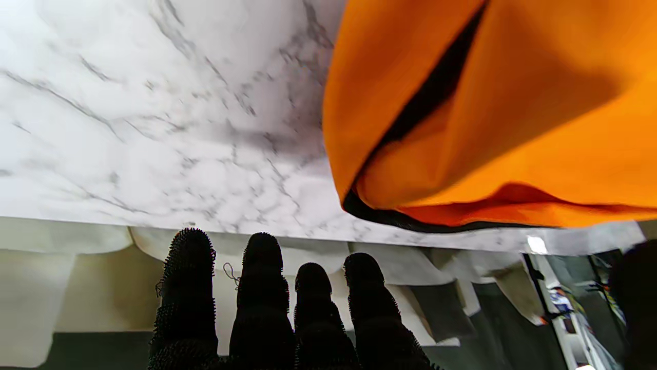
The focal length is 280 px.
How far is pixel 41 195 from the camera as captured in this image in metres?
0.222

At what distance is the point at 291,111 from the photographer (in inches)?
6.29

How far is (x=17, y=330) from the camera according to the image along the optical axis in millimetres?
346

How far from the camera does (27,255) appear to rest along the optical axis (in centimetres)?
38.9

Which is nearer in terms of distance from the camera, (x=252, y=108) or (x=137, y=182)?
(x=252, y=108)

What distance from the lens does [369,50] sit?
0.341 feet

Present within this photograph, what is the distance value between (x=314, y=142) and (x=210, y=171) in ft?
0.277

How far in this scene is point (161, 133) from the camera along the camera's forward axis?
168mm

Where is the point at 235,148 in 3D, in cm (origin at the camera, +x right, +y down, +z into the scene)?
(-5.8, -2.6, 18.8)

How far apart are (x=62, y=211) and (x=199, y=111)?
206mm

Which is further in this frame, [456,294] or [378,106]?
[456,294]

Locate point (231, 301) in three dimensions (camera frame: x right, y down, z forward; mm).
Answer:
(-164, 204, 502)

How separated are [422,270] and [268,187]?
0.687m

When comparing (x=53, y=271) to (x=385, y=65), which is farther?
(x=53, y=271)

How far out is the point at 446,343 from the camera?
2.369 feet

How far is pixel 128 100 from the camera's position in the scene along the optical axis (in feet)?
0.467

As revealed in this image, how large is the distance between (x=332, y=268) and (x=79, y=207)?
1.531ft
